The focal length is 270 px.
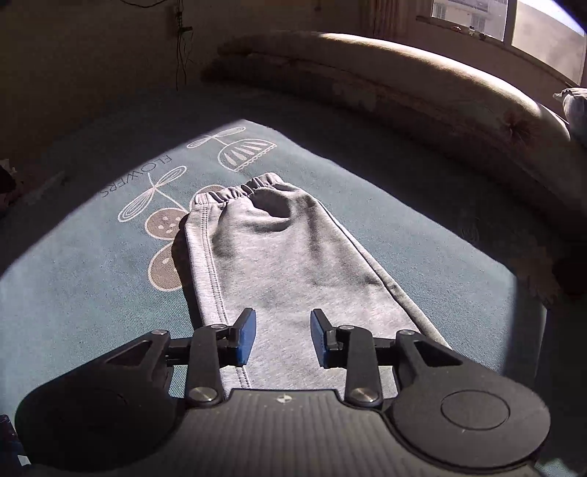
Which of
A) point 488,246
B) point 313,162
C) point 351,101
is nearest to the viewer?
point 488,246

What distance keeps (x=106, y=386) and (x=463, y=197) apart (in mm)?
487

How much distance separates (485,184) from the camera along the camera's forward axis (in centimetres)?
41.1

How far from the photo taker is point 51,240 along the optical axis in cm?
30.6

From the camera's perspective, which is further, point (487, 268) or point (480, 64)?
point (480, 64)

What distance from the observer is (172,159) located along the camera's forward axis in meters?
0.433

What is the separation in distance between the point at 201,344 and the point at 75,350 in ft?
0.752

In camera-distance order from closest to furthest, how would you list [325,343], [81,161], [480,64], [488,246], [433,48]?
[325,343] → [488,246] → [81,161] → [480,64] → [433,48]

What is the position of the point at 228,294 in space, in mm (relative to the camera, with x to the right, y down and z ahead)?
(-52, 41, 254)

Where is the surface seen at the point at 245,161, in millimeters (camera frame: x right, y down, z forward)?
(-60, -142, 417)

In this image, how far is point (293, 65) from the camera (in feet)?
2.124

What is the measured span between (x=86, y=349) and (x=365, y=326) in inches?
10.69

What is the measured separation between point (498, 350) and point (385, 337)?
13.8 centimetres

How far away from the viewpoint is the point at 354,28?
1.579 meters

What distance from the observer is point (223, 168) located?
1.334ft

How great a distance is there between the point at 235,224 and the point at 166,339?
230 millimetres

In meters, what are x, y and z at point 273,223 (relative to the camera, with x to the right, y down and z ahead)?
(-0.012, -0.032, 0.311)

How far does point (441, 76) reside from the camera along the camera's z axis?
399 mm

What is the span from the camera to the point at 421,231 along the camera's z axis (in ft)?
1.037

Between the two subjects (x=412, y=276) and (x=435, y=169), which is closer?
(x=412, y=276)

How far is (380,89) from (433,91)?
0.135 metres

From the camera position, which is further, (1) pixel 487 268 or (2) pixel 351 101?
(2) pixel 351 101

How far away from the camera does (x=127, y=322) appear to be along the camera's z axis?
232 millimetres
